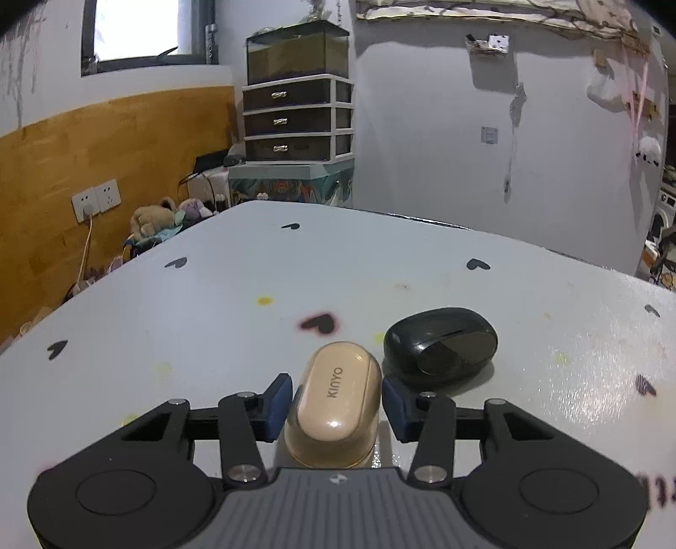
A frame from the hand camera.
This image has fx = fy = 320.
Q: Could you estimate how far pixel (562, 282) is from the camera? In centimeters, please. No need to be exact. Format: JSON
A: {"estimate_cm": 29}
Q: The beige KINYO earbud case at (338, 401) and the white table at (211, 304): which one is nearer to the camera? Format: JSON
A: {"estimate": "beige KINYO earbud case"}
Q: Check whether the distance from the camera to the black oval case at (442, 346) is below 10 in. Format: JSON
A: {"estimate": true}
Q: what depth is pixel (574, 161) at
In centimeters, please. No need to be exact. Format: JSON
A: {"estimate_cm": 69}
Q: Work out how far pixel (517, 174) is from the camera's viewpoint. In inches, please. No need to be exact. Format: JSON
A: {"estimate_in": 32}
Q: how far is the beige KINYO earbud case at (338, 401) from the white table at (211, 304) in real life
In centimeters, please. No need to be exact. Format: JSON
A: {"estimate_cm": 18}
